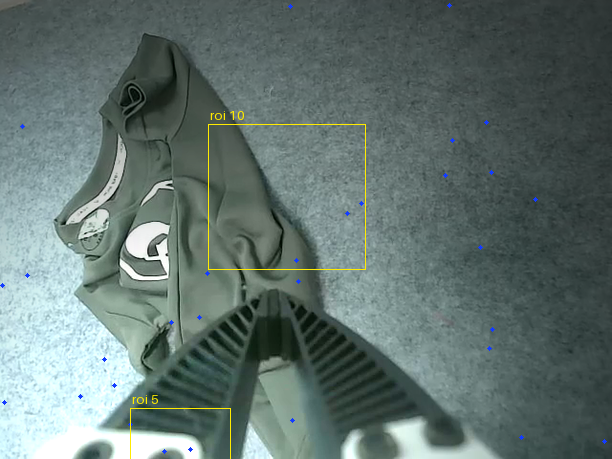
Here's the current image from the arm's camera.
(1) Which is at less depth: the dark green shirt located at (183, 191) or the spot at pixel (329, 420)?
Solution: The spot at pixel (329, 420)
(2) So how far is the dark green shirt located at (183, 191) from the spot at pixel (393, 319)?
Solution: 190 mm
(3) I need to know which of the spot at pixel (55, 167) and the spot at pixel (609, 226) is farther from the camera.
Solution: The spot at pixel (55, 167)
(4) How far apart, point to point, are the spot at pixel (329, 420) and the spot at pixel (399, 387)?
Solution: 16 mm
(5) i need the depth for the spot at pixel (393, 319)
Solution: 290 mm
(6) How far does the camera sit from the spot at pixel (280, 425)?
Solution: 276 mm
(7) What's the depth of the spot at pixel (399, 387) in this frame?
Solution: 88 mm
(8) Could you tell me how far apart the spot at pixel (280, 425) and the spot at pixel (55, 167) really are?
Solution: 309 mm
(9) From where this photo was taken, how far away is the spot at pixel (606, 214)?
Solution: 274 mm
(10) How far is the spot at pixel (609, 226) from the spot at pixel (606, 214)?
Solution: 8 mm
